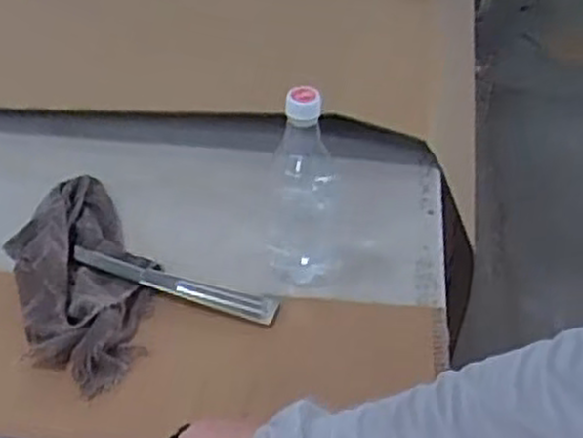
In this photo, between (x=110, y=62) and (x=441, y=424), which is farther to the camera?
(x=110, y=62)

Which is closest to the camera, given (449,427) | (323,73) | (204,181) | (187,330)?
(449,427)

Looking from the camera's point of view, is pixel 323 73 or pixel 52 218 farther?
pixel 323 73

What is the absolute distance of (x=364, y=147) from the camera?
0.96 metres

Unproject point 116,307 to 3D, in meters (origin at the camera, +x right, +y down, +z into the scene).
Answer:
(-0.166, 0.084, 0.738)

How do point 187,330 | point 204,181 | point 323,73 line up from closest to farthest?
point 187,330 < point 204,181 < point 323,73

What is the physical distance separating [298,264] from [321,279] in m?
0.03

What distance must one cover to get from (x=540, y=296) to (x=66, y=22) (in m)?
1.18

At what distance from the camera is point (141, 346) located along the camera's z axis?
746mm

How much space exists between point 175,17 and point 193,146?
0.46m

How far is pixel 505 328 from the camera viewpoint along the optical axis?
176.7cm

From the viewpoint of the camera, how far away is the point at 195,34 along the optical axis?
1358 mm

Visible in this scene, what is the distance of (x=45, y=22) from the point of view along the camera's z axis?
1389 mm

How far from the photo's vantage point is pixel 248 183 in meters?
0.90

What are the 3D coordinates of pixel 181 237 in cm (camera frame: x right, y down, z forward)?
(-11.9, 1.9, 83.5)

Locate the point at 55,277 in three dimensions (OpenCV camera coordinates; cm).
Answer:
(-23.3, 5.7, 76.5)

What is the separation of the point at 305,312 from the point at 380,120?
731mm

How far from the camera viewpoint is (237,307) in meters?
0.77

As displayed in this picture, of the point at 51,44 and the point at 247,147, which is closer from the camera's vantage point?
the point at 247,147

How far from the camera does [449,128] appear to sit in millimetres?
1464

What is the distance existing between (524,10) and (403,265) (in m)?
2.06

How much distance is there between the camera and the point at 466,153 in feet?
4.93

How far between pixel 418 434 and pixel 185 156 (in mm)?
565
